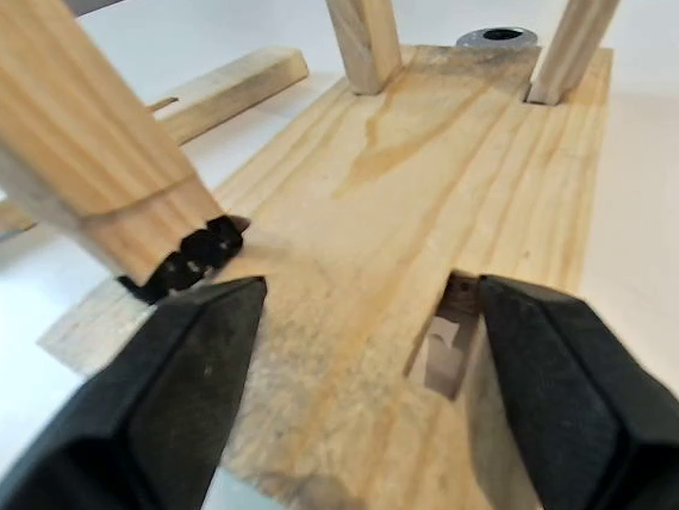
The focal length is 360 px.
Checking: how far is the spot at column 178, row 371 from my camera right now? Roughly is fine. 0.06 metres.
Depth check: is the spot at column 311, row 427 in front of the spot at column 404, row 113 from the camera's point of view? Yes.
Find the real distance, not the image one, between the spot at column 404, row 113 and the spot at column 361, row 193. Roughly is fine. 0.06 metres.
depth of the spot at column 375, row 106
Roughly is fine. 0.18 metres.
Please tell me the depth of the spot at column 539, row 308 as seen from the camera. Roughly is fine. 0.07 metres.
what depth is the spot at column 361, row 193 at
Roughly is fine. 0.13 metres.
